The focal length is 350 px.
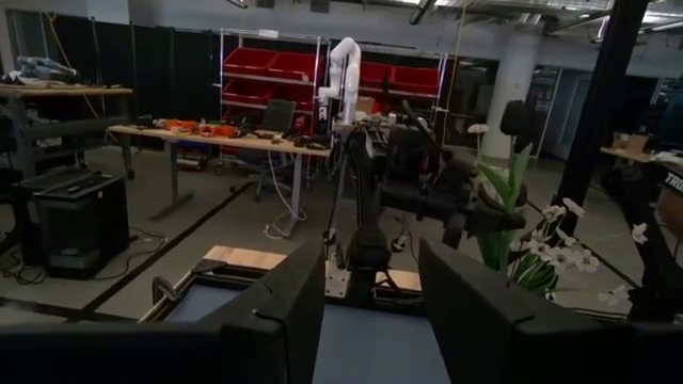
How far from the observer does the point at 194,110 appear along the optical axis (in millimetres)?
3939

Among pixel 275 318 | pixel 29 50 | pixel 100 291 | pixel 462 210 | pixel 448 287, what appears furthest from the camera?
pixel 29 50

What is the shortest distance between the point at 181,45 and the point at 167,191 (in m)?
1.685

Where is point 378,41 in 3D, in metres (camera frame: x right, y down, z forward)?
(0.469, -2.105, 4.703)

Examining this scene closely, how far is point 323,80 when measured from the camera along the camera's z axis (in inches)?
153.10

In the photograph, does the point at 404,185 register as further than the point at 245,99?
No

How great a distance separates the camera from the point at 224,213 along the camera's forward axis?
326.9 cm

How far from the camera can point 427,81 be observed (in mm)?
3968

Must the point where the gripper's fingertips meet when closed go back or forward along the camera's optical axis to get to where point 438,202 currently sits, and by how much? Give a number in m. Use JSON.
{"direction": "forward", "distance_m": 0.385}

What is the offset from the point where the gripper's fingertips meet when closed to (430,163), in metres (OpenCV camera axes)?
(0.115, -0.064, 0.389)

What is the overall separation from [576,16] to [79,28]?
6.426 meters

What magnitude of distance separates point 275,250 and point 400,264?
98.8 cm

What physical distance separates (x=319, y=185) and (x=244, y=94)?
137.3cm

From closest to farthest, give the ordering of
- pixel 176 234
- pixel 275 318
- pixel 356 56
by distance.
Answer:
pixel 275 318
pixel 356 56
pixel 176 234

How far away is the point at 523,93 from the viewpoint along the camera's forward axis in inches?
201.16

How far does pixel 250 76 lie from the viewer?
3877mm

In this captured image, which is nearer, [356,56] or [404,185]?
[404,185]

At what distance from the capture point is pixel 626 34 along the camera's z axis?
549 millimetres

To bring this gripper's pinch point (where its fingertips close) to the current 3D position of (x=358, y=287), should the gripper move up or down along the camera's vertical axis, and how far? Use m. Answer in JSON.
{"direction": "down", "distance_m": 0.182}

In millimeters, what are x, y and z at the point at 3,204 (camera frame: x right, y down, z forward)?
(-2640, 71, 2656)

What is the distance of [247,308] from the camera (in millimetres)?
62

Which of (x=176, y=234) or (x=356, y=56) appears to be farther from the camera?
(x=176, y=234)

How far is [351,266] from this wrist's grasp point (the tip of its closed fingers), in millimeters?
623

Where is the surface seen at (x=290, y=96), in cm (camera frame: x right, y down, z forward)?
(-60.8, -112.9, 395.3)

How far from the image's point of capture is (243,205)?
3.519 m

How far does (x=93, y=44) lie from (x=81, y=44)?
4.99 inches

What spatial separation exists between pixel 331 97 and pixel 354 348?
2.247 metres
